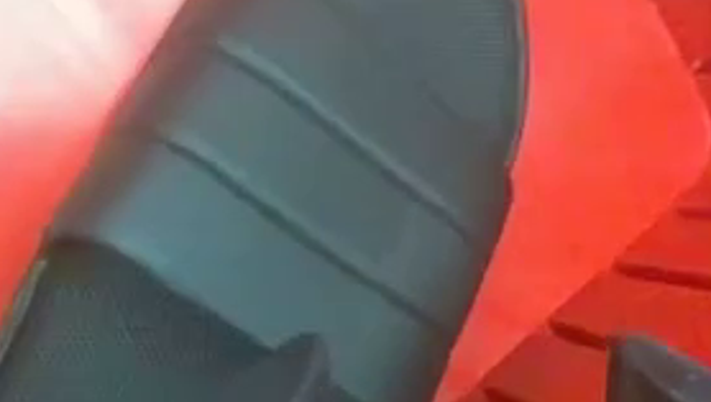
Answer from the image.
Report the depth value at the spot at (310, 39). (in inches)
About 8.1 inches
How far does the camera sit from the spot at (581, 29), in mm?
About 289 millimetres
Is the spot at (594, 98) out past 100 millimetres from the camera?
Yes
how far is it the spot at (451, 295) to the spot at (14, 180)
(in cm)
About 12.2 centimetres
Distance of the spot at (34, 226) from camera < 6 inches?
No
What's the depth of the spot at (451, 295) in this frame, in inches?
About 8.5 inches
